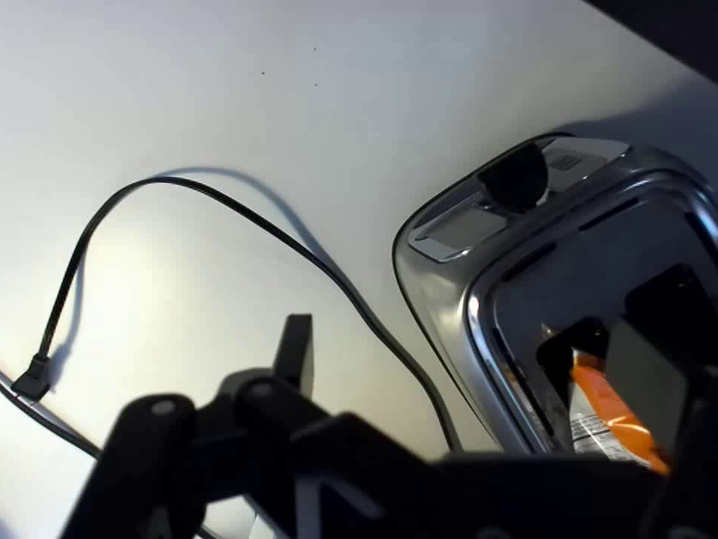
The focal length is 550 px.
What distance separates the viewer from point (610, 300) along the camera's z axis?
0.26 metres

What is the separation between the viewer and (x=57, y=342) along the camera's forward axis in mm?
465

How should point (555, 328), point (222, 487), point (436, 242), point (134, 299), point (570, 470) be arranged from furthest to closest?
point (134, 299) → point (436, 242) → point (555, 328) → point (222, 487) → point (570, 470)

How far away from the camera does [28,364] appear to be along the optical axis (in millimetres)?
469

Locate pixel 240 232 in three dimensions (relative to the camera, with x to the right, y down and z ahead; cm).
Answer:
(-9.6, -3.0, 44.3)

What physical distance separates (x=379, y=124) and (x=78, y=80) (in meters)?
0.24

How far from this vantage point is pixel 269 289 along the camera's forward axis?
1.476 ft

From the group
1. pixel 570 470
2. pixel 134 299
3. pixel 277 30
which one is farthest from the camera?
pixel 134 299

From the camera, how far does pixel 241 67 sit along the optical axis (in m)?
0.42

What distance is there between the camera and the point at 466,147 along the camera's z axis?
42.8cm

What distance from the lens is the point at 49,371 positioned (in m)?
0.47

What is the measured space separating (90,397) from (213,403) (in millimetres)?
412

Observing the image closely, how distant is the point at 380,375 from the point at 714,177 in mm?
307

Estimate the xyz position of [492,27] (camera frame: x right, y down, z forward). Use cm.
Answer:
(10.0, -18.2, 41.3)

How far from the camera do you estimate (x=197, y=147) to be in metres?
0.43

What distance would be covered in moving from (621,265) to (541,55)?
22.5 centimetres

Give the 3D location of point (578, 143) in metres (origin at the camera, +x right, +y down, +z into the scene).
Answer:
(0.136, -0.078, 0.341)

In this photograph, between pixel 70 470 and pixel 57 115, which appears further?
pixel 70 470

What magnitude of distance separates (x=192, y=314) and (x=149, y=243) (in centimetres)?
6.7

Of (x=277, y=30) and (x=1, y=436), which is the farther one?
(x=1, y=436)

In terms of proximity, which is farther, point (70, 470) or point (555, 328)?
point (70, 470)

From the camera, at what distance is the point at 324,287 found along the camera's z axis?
17.66 inches

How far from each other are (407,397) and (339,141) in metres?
0.22
